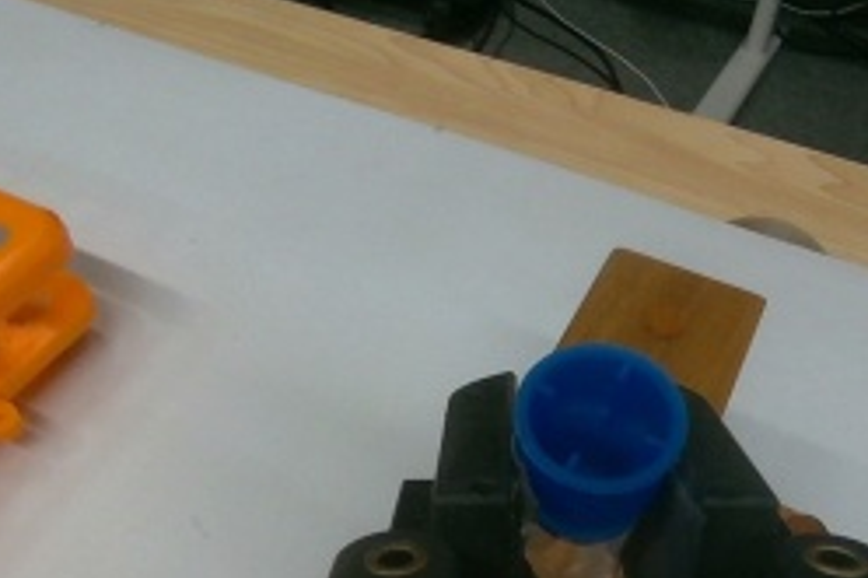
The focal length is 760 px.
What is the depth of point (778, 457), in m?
0.239
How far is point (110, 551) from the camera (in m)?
0.215
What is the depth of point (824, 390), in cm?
25.5
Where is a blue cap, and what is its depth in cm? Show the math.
Position in the image: (603, 411)
Edges: (600, 345), (600, 541)
Span in pixels = 541 - 345 = 196 px
Physical span ≈ 2.2 cm
Distance = focal length * physical span / span in pixels = 760 * 2.2 / 196 = 8.5 cm
